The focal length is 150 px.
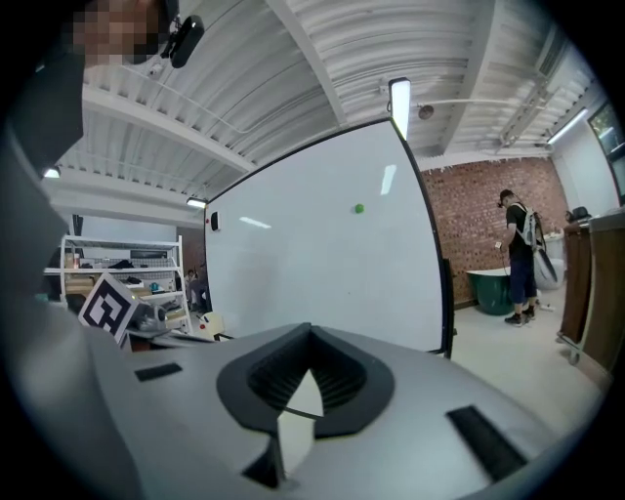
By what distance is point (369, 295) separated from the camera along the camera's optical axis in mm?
458

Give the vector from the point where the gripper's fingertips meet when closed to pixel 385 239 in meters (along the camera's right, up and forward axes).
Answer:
(0.243, 0.083, 0.339)

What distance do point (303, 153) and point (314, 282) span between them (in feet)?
1.765

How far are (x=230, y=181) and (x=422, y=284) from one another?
3.019 meters

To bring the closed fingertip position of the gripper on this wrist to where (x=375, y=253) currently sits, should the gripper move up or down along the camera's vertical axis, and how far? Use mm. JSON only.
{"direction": "up", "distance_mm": 38}

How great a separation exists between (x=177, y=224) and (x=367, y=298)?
4.083m

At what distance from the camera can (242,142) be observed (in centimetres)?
161.7

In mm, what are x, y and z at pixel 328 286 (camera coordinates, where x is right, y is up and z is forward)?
(60, -135, 514)

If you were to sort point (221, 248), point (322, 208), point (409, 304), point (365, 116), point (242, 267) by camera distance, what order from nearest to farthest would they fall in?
point (409, 304)
point (322, 208)
point (242, 267)
point (221, 248)
point (365, 116)

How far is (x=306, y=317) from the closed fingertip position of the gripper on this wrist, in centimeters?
48.9

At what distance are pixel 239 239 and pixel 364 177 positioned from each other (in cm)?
62.7

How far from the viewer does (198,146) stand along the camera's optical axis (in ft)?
4.239

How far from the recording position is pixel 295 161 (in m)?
0.582

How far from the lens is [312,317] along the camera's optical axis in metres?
0.534

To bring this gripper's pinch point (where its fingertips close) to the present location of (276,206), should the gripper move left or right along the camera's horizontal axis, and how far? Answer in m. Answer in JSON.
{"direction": "left", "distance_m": 0.144}

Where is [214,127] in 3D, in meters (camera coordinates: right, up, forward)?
(-1.151, 1.436, 1.251)

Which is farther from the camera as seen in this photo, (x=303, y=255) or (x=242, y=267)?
(x=242, y=267)

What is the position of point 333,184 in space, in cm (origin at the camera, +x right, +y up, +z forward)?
(8.0, 24.0, 51.6)

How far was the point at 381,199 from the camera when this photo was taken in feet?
1.481

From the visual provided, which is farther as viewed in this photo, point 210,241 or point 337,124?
point 337,124

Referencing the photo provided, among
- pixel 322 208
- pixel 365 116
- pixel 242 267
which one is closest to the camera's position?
pixel 322 208

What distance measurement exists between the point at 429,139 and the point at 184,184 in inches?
172.71

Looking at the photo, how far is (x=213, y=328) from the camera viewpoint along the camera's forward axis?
71.0 cm

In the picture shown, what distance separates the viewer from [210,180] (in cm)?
217.3

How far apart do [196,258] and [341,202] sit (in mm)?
5340

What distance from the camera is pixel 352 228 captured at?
19.23 inches

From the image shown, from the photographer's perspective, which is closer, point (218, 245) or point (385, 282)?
point (385, 282)
